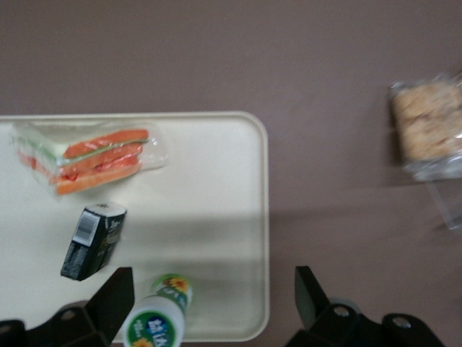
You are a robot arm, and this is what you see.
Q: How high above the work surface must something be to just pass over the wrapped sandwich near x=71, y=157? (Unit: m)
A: 0.106 metres
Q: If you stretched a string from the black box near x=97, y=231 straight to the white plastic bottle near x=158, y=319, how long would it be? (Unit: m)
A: 0.106 metres
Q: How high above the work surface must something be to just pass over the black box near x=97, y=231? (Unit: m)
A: 0.057 metres
